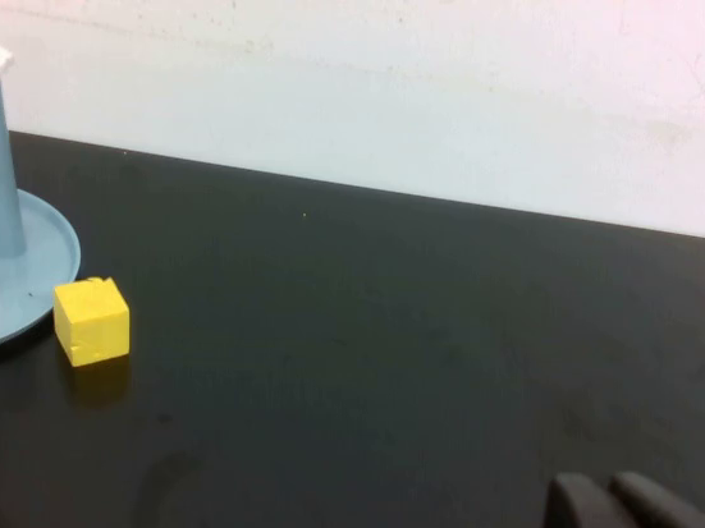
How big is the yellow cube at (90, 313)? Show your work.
Actual size ~ 3.8 cm
Edge pixels: (82, 280), (102, 361)
Size in pixels = sqrt((102 - 82)**2 + (361 - 280)**2) = 83 px
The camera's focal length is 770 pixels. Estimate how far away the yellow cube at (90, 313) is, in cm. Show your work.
Distance = focal length * actual size / size in pixels = 770 * 3.8 / 83 = 35.3 cm
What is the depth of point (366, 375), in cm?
36.1
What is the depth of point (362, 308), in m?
0.400
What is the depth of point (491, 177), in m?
0.491
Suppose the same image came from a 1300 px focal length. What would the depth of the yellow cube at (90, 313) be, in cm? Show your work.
Distance = focal length * actual size / size in pixels = 1300 * 3.8 / 83 = 59.5 cm
